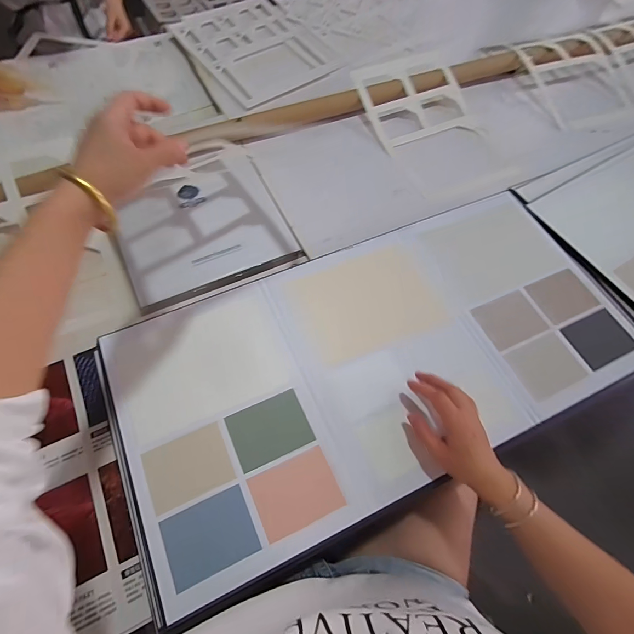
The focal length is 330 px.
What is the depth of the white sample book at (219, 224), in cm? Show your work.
Edge pixels: (121, 261), (274, 203)
Actual size ≈ 31.9 cm
Apparent size = √((274 - 121)² + (261 - 203)²) = 164 px
Distance = focal length · actual size / apparent size = 330 · 31.9 / 164 = 64.2 cm
